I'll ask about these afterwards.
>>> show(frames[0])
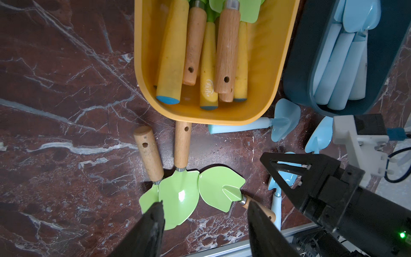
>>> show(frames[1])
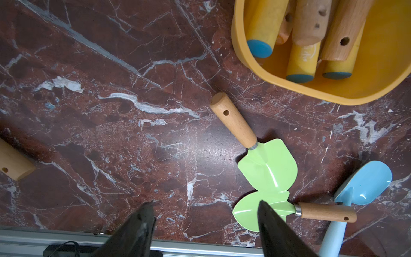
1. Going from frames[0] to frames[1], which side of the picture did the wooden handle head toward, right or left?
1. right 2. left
1. right
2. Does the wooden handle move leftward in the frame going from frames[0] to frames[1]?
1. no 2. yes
1. no
